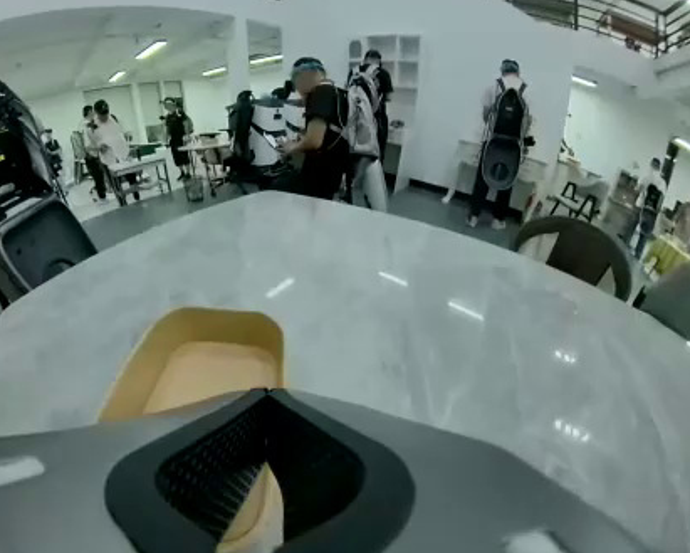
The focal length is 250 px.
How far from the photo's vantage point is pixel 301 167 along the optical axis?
129.6 cm

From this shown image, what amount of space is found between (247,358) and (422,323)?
0.603ft

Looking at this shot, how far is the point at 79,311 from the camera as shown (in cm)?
19.5

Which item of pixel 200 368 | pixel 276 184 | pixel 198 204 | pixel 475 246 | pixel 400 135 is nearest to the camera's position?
pixel 200 368

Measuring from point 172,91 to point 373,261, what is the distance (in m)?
6.366

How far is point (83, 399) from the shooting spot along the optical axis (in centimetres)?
12.7

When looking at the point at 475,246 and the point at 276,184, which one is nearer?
the point at 475,246

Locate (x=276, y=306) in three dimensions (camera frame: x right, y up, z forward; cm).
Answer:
(-7.4, -3.4, 26.8)

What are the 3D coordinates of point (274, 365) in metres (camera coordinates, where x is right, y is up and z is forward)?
(-0.057, -0.077, 0.205)

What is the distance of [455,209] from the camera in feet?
9.153

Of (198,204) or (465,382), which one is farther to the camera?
(198,204)

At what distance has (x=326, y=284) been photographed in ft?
1.023

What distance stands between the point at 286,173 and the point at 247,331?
130.8 centimetres

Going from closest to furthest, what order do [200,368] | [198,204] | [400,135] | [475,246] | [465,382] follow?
[200,368] < [465,382] < [475,246] < [198,204] < [400,135]

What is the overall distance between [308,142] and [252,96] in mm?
1826

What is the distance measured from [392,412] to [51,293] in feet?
1.463

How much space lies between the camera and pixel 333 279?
32.3 cm

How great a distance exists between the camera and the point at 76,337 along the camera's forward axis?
0.169m

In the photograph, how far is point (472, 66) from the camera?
2262 millimetres

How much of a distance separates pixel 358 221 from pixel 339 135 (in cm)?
99.9

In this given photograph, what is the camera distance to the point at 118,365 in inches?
6.44

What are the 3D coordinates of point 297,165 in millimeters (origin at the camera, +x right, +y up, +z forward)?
(-238, 613, 1310)

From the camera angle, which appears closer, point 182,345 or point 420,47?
point 182,345
